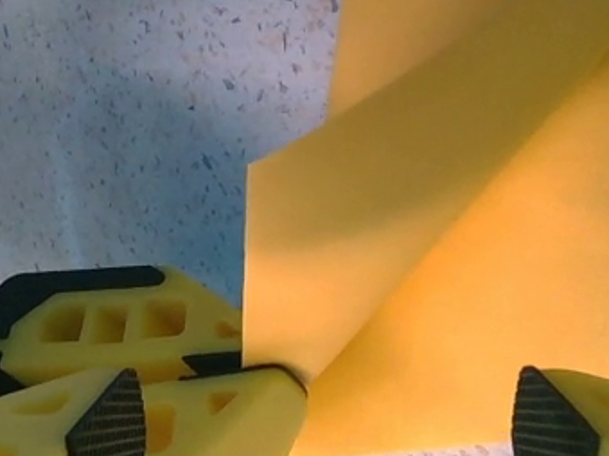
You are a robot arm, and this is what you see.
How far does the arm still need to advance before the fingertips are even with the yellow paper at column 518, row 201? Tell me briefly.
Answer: About 43 mm.
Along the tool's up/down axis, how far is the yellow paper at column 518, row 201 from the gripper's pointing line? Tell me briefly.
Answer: Estimate: 5 mm up.
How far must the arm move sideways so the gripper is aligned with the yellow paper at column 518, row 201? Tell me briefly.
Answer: About 35 mm to the right.
